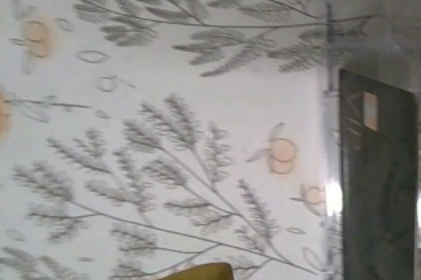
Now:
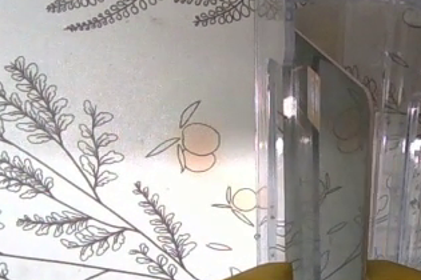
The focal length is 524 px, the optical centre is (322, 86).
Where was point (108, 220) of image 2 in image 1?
[221, 206]
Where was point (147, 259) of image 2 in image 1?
[246, 237]
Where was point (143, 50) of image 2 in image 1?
[247, 88]
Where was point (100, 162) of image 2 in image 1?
[218, 164]
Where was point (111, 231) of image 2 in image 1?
[223, 214]
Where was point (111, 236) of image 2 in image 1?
[222, 218]
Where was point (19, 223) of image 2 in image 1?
[165, 205]
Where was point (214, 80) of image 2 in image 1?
[292, 109]
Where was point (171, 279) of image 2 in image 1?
[262, 254]
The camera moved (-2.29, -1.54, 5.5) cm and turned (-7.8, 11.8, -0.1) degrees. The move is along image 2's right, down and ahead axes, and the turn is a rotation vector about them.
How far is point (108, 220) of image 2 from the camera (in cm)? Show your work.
In image 1: (221, 206)
Lens distortion: small
Corrected for the turn = (221, 206) rotated by (7.8, -11.8, 0.1) degrees = (106, 137)
Disparity in y = 137 - 220 = -83 px
Pixels from centre = 137 - 86 = 51 px
Depth = (focal length × move down - pixels from centre × move ahead) / disparity = (524 × (-1.54) - 51 × 5.5) / (-83) = (-806.96 - 280.5) / (-83) = -1087.46 / (-83) = 13.1 cm
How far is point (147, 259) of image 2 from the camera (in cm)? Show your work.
In image 1: (246, 237)
Lens distortion: small
Corrected for the turn = (246, 237) rotated by (7.8, -11.8, 0.1) degrees = (135, 168)
Disparity in y = 168 - 259 = -91 px
Pixels from centre = 168 - 86 = 82 px
Depth = (focal length × move down - pixels from centre × move ahead) / disparity = (524 × (-1.54) - 82 × 5.5) / (-91) = (-806.96 - 451) / (-91) = -1257.96 / (-91) = 13.8 cm
